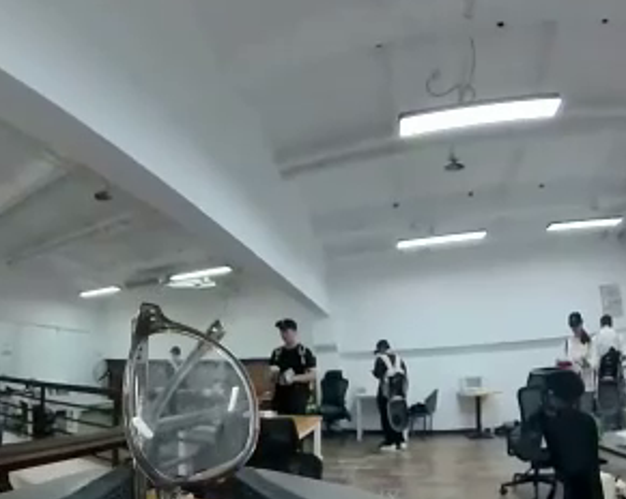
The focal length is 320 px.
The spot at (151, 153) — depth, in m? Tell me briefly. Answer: In this image, the depth of the spot at (151, 153) is roughly 1.43 meters.
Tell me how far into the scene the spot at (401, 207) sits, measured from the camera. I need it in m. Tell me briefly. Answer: From the viewpoint of this photo, the spot at (401, 207) is 5.16 meters away.
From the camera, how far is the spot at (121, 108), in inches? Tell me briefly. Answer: From where the picture was taken, the spot at (121, 108) is about 49 inches away.
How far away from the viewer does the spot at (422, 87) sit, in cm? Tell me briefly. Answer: The camera sees the spot at (422, 87) at a depth of 311 centimeters.
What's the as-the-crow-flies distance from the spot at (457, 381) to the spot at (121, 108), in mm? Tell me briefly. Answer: The estimated distance from the spot at (121, 108) to the spot at (457, 381) is 5857 millimeters.
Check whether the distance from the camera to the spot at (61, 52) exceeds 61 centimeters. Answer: Yes
